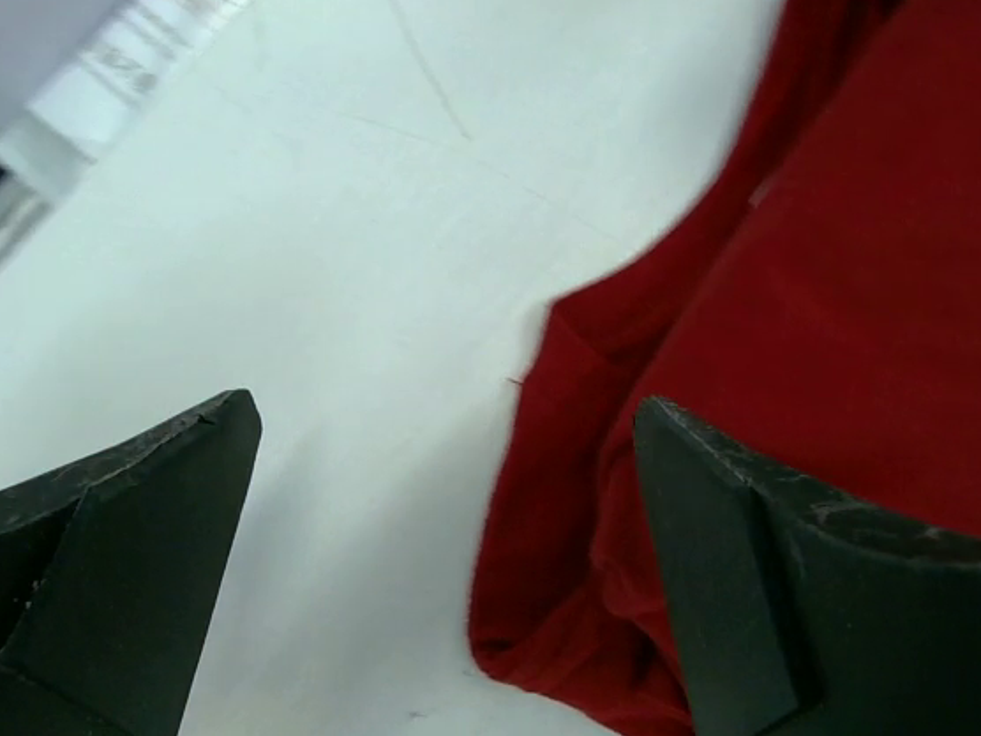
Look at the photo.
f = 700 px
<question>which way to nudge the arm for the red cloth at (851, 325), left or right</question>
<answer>right</answer>
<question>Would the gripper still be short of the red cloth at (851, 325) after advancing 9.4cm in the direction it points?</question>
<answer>no</answer>
